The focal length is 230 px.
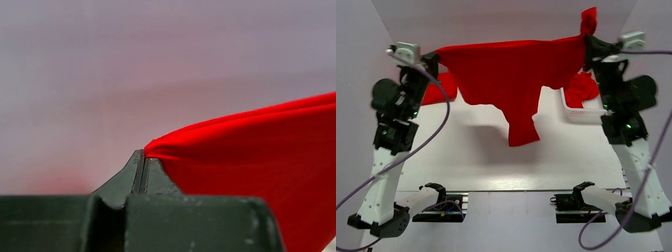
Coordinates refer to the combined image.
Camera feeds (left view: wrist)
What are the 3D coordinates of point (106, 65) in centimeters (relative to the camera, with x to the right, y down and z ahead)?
(-15.2, -14.8, 56.7)

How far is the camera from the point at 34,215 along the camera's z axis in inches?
1.25

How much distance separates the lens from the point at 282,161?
0.164 metres

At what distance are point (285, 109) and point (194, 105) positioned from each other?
557mm

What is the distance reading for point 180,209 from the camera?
33 millimetres

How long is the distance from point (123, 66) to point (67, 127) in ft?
0.741

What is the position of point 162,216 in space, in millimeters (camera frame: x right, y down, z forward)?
(-1, 13, 33)

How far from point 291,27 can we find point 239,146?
0.666m

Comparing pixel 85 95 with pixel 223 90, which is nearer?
pixel 85 95

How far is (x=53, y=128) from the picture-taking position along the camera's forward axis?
610 millimetres

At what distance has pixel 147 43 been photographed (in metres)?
0.570

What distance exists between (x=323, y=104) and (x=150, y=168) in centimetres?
12.5

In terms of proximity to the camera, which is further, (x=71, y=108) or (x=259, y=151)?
(x=71, y=108)

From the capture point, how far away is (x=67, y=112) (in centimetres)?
59.8

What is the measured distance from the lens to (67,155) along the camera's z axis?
667 mm

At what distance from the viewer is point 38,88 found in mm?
544

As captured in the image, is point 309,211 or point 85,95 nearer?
point 309,211
